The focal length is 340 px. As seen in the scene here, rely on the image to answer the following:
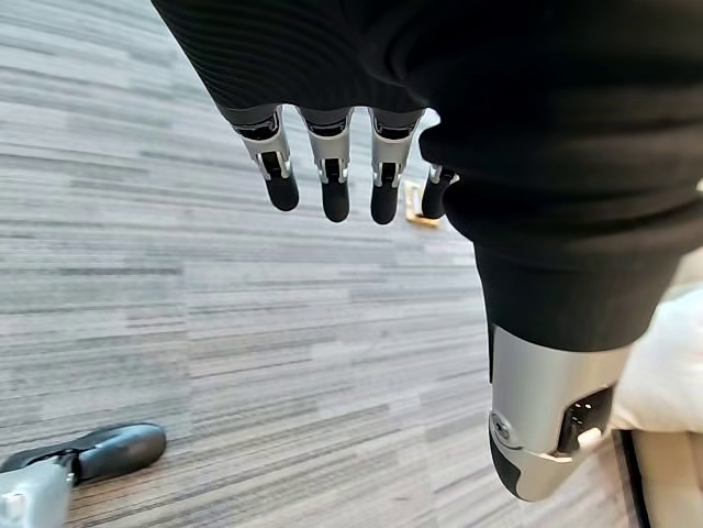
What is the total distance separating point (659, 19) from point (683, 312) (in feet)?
4.141

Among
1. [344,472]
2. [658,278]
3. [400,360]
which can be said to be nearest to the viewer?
[658,278]

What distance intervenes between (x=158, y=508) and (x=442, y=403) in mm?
599

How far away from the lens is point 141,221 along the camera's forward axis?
0.597m

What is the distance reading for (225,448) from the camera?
58.0 cm

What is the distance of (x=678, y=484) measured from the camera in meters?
1.036

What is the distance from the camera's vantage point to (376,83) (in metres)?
0.078

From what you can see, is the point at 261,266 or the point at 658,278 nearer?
the point at 658,278

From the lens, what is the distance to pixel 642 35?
38 millimetres

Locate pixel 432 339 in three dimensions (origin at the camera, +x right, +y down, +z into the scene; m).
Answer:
(0.186, 0.143, 0.868)

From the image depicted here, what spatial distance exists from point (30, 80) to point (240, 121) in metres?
0.743

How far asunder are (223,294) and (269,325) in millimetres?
102

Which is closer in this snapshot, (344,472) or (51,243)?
(51,243)

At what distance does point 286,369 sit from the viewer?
0.661 metres

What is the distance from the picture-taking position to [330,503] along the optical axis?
64.8cm

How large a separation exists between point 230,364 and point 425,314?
48.1 cm

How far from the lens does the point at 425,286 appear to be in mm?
894

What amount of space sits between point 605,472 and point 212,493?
122.8cm

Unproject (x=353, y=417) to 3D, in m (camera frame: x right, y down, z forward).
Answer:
(-0.011, 0.277, 0.709)

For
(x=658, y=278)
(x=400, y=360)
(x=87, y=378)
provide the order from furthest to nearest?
(x=400, y=360)
(x=87, y=378)
(x=658, y=278)

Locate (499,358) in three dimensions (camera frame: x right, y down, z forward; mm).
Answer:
(30, 16, 73)

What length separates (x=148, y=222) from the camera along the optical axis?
1.977 ft

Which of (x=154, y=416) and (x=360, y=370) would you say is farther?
(x=360, y=370)
